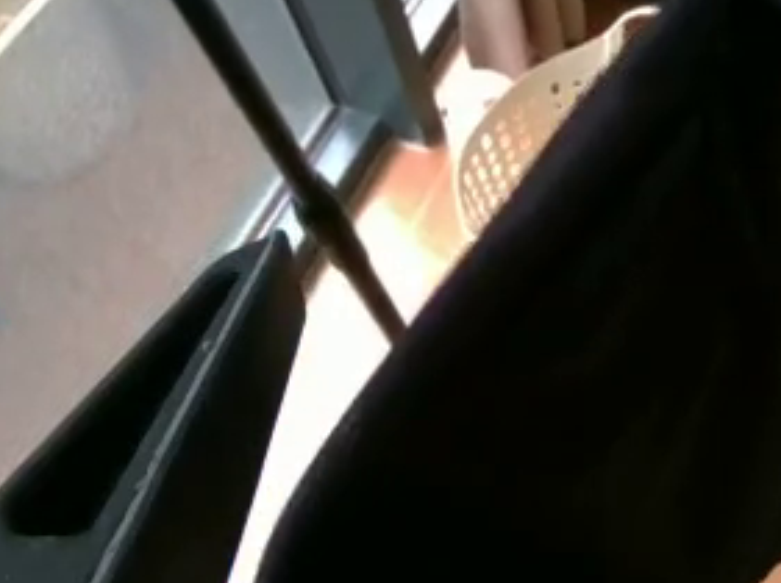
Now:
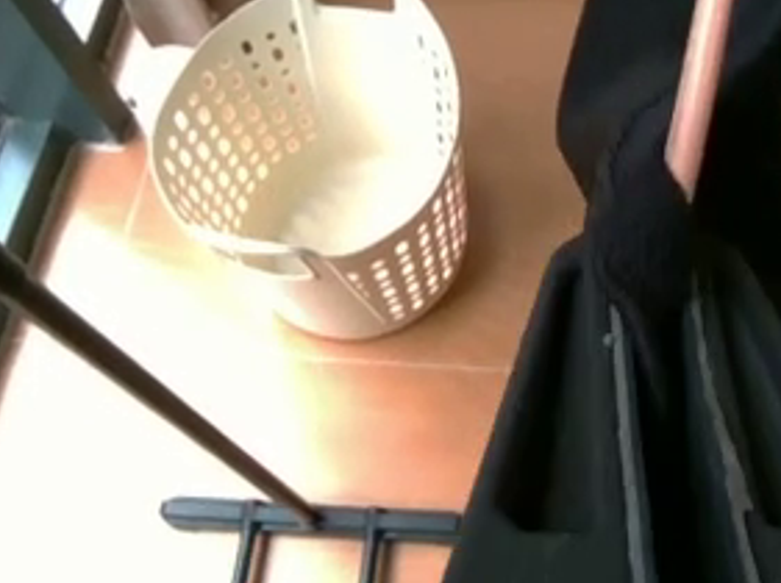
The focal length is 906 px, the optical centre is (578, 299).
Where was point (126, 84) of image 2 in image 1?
[443, 95]
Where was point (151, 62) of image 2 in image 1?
[468, 80]
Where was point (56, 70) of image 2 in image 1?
[393, 73]
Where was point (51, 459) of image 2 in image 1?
[310, 401]
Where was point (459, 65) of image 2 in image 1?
hidden
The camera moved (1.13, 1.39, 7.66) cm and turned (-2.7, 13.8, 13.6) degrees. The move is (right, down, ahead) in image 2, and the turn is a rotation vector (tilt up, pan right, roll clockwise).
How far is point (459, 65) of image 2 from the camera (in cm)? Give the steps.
Match in image 1: hidden, so can't triangulate
Depth by eye ≈ 149.2 cm
